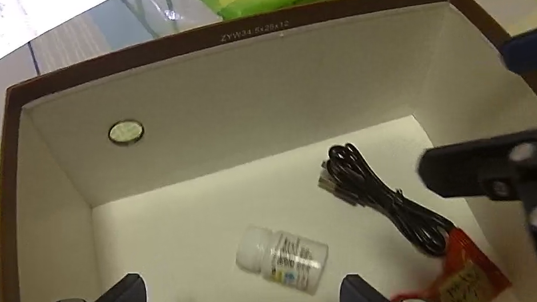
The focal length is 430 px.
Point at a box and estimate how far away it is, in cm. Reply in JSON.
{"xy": [253, 29], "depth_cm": 19.7}
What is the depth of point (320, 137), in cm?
28.0
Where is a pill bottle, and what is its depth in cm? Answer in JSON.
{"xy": [283, 260], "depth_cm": 22.4}
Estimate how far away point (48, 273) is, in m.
0.17
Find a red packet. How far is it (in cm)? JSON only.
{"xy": [471, 280], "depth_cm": 20.4}
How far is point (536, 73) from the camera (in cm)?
17.1
